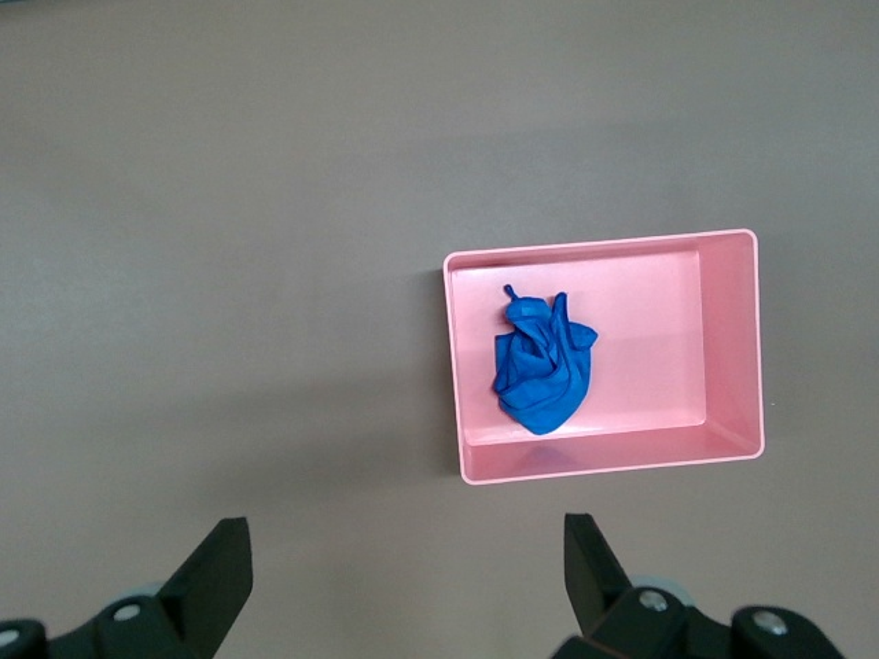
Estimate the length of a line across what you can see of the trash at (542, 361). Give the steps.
Real span ≈ 11.1 cm
Endpoints: (496, 354), (589, 370)
Apparent span = √((589 - 496)² + (370 - 354)²) = 94 px
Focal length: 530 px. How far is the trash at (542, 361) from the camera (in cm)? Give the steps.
Distance = focal length · real span / apparent span = 530 · 11.1 / 94 = 62.6 cm
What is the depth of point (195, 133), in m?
0.612
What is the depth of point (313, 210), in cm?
62.3
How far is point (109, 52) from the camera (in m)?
0.603
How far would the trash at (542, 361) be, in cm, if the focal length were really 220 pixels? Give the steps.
Distance = focal length · real span / apparent span = 220 · 11.1 / 94 = 26.0 cm
